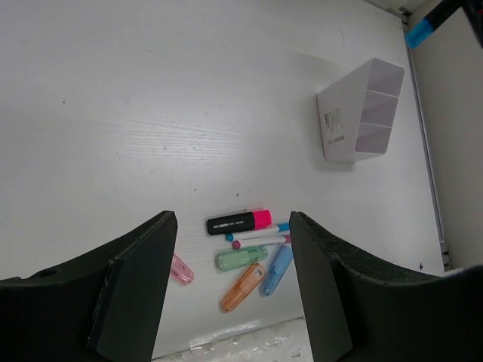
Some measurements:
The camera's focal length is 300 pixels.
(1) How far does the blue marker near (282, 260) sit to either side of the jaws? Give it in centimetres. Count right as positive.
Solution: +6.9
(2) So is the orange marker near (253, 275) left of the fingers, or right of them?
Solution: right
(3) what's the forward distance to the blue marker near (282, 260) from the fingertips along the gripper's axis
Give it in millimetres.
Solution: 123
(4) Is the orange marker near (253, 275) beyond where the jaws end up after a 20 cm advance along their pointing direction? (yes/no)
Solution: No.
